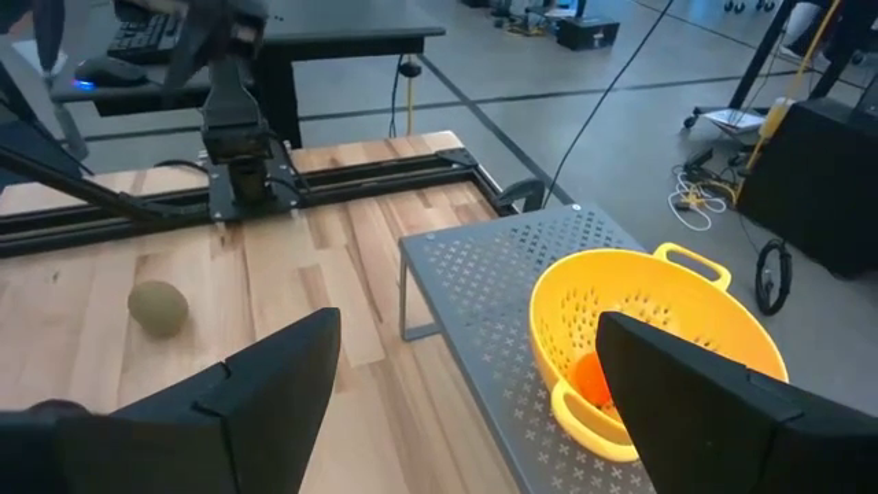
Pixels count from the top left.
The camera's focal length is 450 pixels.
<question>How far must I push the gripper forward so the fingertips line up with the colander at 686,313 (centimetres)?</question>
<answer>19.1cm more.</answer>
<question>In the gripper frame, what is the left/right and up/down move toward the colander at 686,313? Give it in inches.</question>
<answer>It's 6.8in to the right and 3.9in down in the gripper's frame.</answer>
